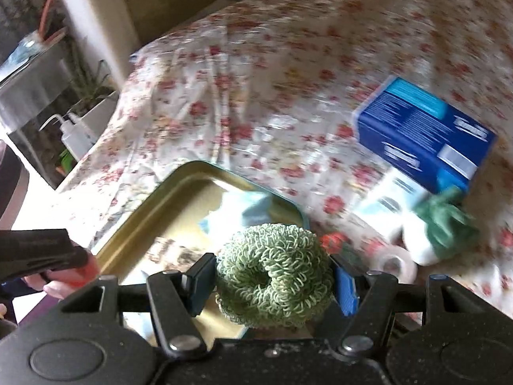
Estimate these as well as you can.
Sorting objects by depth in ascending order, with depth measured from the camera, which comes first, the curly green scrunchie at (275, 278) or the tape roll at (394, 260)? the curly green scrunchie
Suppose a robot labels objects in order along a horizontal pass, and the tape roll gets an earlier label than the curly green scrunchie. Did it start at the right or left? right
If the arm carries something sideways from the tape roll to the curly green scrunchie, which direction does it move across the picture, right or left? left
